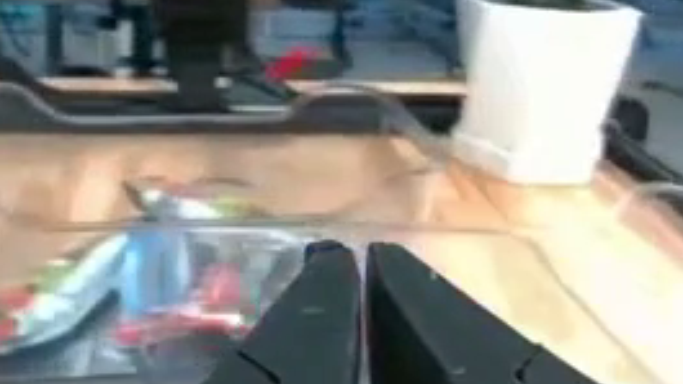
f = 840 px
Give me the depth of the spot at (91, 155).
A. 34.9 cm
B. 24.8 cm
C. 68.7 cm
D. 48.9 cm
C

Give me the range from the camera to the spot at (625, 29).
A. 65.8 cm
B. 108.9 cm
A

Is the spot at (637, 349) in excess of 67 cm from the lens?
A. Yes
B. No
B

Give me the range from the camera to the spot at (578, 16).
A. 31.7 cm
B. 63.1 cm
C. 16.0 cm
B

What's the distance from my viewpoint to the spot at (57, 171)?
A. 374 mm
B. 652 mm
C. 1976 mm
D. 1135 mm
B

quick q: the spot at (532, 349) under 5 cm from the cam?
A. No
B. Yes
A

